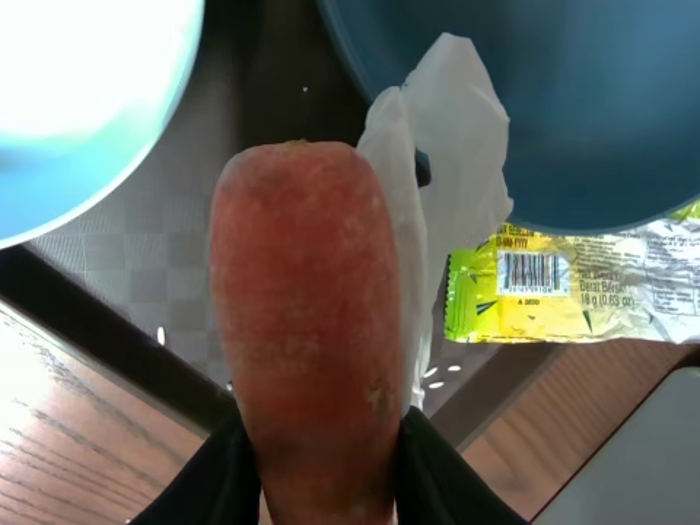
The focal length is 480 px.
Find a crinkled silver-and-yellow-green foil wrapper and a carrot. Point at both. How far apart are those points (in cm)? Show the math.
Crinkled silver-and-yellow-green foil wrapper: pixel (665, 282), depth: about 19.3 cm
Carrot: pixel (302, 241), depth: about 6.4 cm
Gap in the image plane: about 14.3 cm
Depth gap = 19.3 - 6.4 = 12.9 cm
Distance = sqrt(gap in the image plane^2 + depth gap^2) = sqrt(14.3^2 + 12.9^2) = 19.3 cm
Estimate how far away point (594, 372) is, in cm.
25.1
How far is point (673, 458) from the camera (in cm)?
24.9
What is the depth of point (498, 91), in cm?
17.6
